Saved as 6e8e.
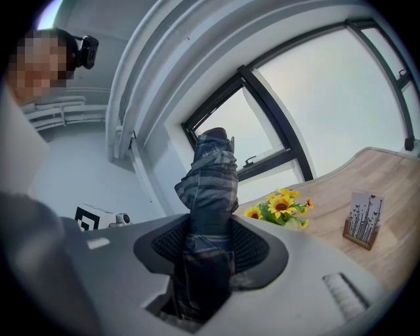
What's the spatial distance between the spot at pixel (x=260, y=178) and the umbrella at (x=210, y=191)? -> 37.2 inches
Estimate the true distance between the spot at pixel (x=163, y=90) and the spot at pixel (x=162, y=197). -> 56.1 inches
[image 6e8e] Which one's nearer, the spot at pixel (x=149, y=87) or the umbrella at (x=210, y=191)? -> The umbrella at (x=210, y=191)
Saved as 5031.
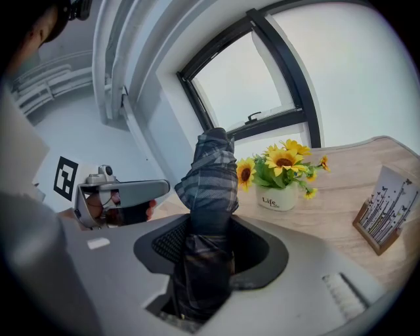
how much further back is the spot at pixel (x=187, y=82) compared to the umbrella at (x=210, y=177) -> 28.7 inches
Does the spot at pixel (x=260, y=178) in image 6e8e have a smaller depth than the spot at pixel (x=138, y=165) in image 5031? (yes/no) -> Yes
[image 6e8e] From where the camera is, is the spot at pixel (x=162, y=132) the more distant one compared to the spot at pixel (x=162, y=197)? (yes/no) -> No
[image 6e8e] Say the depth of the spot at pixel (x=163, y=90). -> 31.3 inches
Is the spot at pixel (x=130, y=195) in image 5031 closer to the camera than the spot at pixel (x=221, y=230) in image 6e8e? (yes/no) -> No
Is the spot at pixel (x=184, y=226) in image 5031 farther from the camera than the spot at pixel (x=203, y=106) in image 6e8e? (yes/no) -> No
